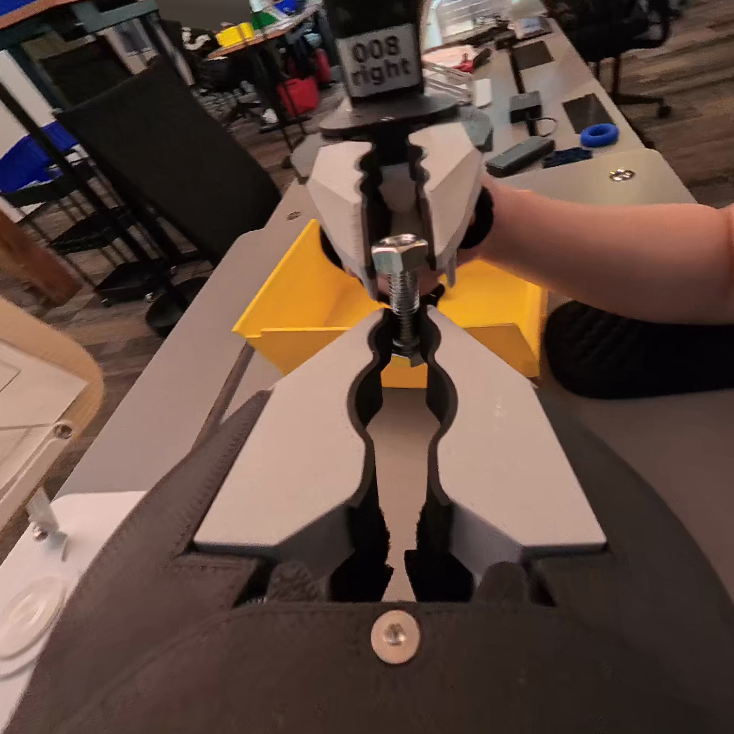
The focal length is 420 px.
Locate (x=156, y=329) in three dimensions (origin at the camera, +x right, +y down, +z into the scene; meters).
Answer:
(-0.969, -0.190, 2.073)

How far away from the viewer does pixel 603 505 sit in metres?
0.067

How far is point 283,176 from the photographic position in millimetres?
3203

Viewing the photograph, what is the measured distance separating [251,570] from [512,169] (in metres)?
0.827

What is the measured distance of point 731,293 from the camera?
0.962 ft

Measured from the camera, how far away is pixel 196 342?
63.8 centimetres

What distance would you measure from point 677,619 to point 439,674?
0.109 feet

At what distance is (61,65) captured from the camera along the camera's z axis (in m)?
2.529

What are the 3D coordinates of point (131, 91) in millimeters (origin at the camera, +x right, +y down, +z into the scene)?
(-498, -602, 929)

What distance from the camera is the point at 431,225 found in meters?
0.124

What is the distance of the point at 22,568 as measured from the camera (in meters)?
0.452

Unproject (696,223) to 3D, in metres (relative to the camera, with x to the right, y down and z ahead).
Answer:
(0.253, -0.111, 0.286)

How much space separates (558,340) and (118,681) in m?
0.407

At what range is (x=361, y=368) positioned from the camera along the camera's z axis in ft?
0.339

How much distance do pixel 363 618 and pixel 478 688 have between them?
0.015 m

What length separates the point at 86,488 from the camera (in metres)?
0.508
